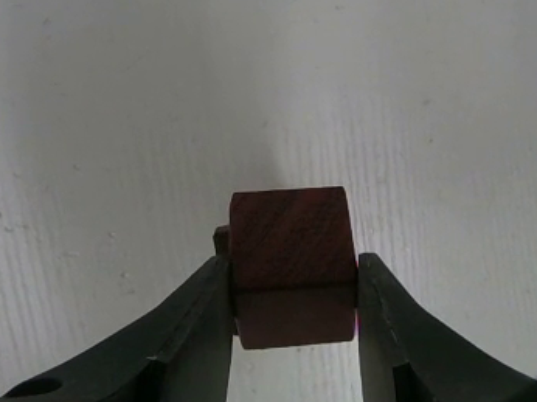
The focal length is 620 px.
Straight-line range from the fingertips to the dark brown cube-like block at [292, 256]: 6 millimeters.
